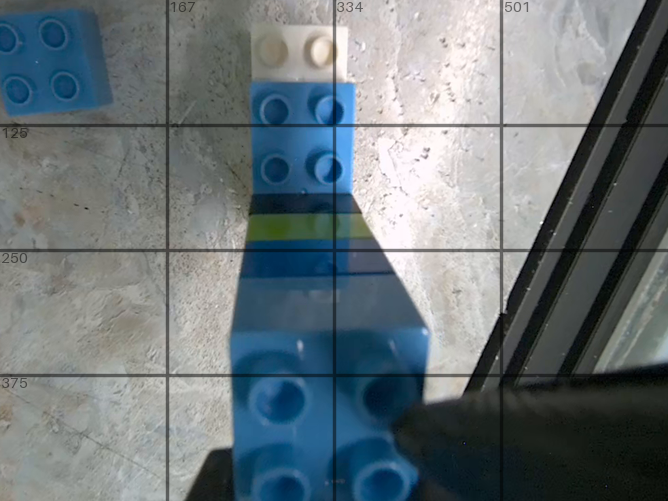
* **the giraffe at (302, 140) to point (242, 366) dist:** 3.1 in
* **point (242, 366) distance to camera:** 2.6 in
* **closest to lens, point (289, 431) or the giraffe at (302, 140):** point (289, 431)
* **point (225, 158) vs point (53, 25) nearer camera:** point (53, 25)
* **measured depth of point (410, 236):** 8.5 in
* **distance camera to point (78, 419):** 8.8 in
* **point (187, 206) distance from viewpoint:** 7.7 in
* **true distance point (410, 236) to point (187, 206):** 4.0 in
